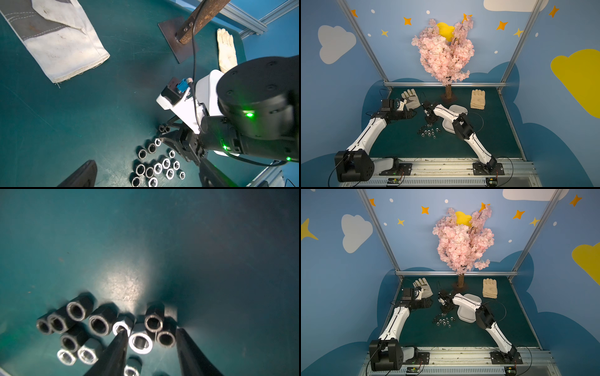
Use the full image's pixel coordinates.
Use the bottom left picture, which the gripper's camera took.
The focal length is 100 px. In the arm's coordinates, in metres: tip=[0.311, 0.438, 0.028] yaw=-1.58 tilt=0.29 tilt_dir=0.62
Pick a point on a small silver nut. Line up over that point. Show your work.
Small silver nut: at (116, 327)
Spot straight below the gripper: (154, 337)
Gap right in the picture ~ -0.039 m
Gap up in the picture ~ 0.004 m
Picture right, in the arm's axes = (cos(yaw), sin(yaw)) = (cos(-1.58), sin(-1.58)) = (-0.009, -1.000)
Picture up, in the arm's axes = (-sin(yaw), cos(yaw)) = (1.000, -0.009)
Move = gap right * picture right + gap up * picture up = -0.039 * (-0.009, -1.000) + 0.004 * (1.000, -0.009) = (0.004, 0.039) m
New position = tip + move = (0.311, 0.438) + (0.004, 0.039) = (0.315, 0.477) m
Length of the move = sqrt(0.004**2 + 0.039**2) = 0.039 m
Lined up to begin with (within 0.02 m)? 0.039 >= 0.02, so no
